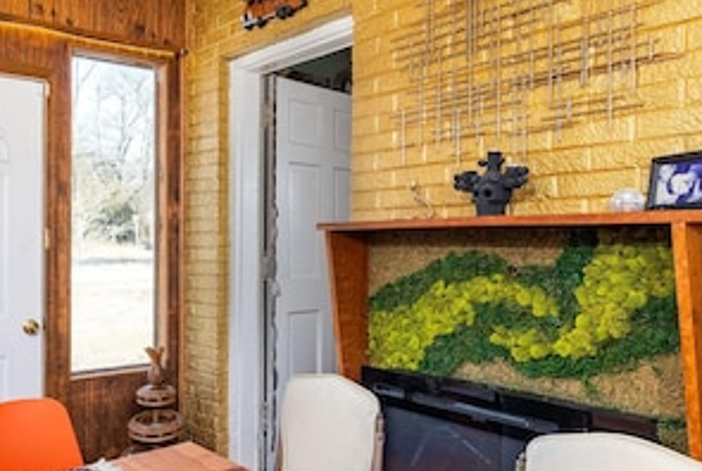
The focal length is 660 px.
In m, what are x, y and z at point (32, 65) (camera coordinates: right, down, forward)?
(-1.53, -0.81, 2.99)

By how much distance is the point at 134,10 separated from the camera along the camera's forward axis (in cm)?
332

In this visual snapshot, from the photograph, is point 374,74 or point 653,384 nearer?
point 653,384

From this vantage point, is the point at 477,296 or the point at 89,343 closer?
the point at 477,296

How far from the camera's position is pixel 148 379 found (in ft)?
10.9

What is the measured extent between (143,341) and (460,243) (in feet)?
6.23

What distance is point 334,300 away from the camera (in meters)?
2.56

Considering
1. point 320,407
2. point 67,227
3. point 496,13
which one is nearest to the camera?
point 320,407

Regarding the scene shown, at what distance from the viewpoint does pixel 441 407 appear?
2.31m

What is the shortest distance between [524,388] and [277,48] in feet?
6.20

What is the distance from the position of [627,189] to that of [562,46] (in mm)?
483

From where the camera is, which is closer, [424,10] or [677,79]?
[677,79]

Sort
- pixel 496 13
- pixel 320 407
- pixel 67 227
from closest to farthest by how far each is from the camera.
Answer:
pixel 320 407 < pixel 496 13 < pixel 67 227

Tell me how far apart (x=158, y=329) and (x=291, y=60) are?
157 centimetres

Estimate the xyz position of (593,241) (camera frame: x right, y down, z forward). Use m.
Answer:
(0.67, 0.02, 2.00)

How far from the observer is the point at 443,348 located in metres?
2.35

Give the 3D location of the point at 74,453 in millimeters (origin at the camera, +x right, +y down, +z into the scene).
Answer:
(-868, 681, 1949)

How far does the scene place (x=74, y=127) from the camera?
316 cm

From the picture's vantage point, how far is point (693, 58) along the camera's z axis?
1.84 metres

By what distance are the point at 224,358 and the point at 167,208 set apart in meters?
0.88

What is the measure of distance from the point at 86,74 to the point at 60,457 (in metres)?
2.04

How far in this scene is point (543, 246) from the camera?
6.96 ft

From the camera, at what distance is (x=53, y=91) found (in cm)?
306
